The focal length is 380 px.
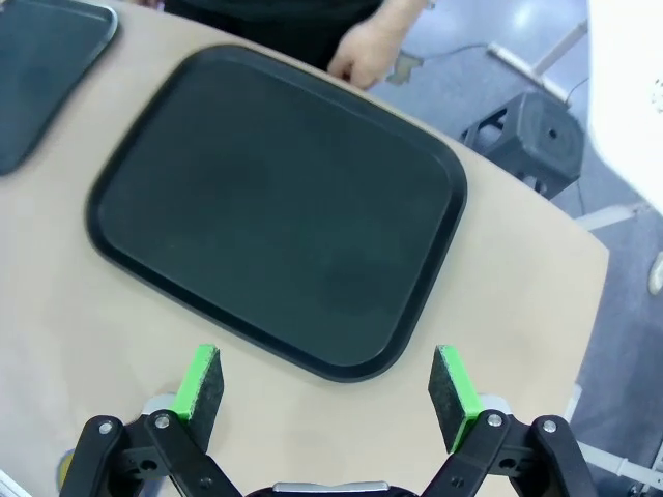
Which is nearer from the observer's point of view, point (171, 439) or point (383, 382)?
point (171, 439)

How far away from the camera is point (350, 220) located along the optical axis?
1.181 ft

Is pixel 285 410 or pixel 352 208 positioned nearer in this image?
pixel 285 410

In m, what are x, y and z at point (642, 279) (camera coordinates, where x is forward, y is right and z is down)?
(1.449, 1.601, 0.105)

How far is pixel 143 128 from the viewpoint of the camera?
13.49 inches

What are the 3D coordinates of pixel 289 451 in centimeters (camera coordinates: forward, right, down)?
(32.3, -4.1, 18.4)

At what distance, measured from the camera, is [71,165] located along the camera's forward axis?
1.089ft

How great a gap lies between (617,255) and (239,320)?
1848 millimetres

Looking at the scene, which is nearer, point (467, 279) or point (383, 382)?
point (383, 382)

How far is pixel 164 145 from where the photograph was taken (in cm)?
34.6

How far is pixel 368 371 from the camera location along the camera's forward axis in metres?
0.332

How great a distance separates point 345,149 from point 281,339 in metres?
0.198

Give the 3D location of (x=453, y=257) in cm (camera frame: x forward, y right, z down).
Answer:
(37.3, 12.4, -0.1)

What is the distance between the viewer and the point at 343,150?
0.371 meters

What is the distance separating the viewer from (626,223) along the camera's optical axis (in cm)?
148.0

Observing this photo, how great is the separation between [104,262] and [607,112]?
0.722 metres

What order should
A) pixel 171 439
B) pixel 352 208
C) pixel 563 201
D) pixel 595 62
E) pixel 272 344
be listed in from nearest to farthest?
1. pixel 171 439
2. pixel 272 344
3. pixel 352 208
4. pixel 595 62
5. pixel 563 201

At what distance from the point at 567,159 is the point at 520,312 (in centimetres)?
87.9

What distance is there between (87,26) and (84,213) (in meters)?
0.282

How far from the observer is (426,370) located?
35.1cm

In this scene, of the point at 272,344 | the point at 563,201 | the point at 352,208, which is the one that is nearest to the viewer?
the point at 272,344

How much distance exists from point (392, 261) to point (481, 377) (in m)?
0.156

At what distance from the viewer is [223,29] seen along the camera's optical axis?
42.3 cm
